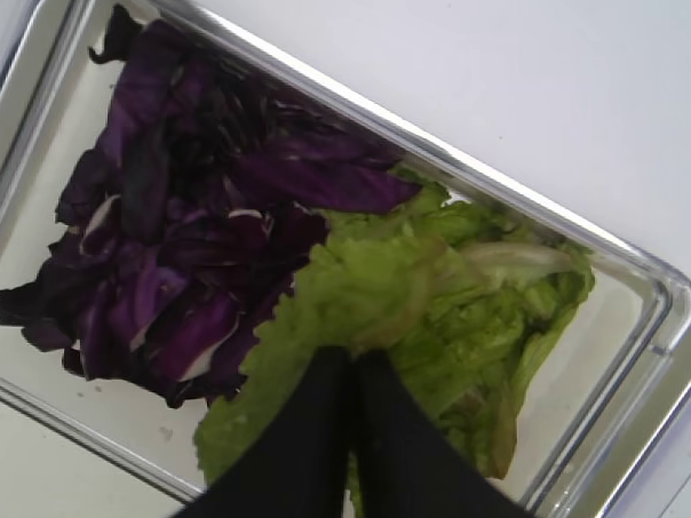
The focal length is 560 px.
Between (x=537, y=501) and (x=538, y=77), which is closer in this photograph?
(x=538, y=77)

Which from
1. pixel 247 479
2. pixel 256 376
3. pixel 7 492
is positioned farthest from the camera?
pixel 7 492

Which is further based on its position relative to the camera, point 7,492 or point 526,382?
point 7,492

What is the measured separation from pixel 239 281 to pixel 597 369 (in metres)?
0.138

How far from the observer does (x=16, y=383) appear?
0.785ft

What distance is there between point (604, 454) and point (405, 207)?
0.125m

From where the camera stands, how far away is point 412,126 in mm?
196

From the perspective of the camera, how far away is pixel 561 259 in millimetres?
182

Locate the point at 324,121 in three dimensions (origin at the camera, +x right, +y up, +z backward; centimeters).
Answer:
(-0.7, 4.8, -19.3)

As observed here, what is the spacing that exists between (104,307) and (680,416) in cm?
21.8

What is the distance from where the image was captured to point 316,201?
0.654 ft

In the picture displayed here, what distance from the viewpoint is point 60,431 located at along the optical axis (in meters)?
0.241

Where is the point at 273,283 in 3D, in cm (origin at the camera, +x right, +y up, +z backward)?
(-2.6, -0.9, -20.7)

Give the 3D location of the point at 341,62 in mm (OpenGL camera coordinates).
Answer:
(-1, 71, -200)

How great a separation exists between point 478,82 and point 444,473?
0.520 feet

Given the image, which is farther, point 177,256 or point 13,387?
point 13,387

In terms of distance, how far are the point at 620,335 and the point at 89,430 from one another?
0.216 meters

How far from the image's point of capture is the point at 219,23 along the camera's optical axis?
0.197 meters

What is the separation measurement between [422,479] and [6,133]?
0.207 m

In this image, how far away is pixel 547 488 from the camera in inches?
8.89

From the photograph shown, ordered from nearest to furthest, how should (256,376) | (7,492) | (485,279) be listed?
(256,376) → (485,279) → (7,492)

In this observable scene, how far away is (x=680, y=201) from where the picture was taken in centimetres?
20.1

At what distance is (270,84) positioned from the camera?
0.193 meters
